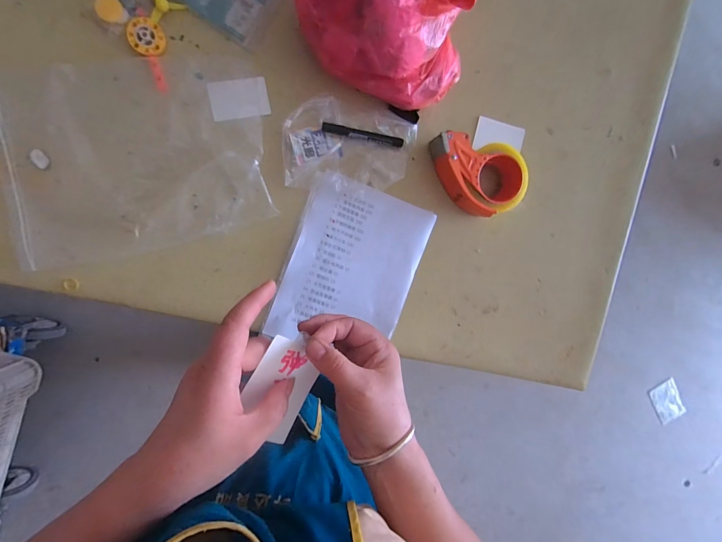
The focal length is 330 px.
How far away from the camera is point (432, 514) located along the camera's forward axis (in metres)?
0.28

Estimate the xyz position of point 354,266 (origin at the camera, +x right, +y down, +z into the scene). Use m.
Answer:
(-0.012, -0.008, 0.569)

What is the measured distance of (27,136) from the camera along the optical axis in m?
0.49

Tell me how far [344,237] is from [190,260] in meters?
0.26

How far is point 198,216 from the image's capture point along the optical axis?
0.53 m

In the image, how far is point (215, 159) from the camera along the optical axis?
517mm

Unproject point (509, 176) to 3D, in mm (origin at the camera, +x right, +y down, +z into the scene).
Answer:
(245, -156, 539)

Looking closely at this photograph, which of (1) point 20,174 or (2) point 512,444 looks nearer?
(1) point 20,174

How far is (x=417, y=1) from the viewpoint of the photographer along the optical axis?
419mm

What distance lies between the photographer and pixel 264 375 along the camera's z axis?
0.28 m

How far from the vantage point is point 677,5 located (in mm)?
585

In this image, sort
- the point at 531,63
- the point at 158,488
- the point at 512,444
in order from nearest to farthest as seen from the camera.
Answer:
the point at 158,488 < the point at 531,63 < the point at 512,444

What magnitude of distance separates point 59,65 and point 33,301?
1117 mm

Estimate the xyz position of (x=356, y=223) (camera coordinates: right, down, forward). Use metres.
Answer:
(-0.007, -0.082, 0.564)

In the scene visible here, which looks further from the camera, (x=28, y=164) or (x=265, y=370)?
(x=28, y=164)

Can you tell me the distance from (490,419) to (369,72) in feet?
5.17

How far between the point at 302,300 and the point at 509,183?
0.40m

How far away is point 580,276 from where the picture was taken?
632mm

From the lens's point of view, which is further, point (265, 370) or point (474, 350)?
point (474, 350)

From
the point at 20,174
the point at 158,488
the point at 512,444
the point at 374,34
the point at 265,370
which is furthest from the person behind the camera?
the point at 512,444

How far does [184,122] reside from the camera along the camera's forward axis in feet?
1.66

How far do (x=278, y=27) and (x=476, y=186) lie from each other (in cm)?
40.8

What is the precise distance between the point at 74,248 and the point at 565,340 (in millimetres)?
867
